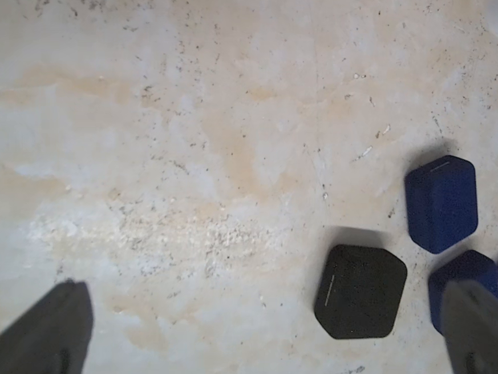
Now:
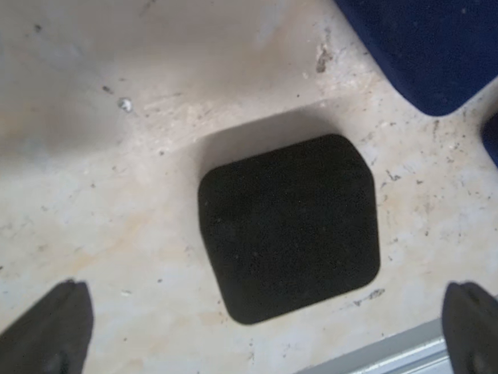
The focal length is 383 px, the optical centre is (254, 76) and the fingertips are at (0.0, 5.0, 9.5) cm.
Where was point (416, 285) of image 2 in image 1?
[378, 371]
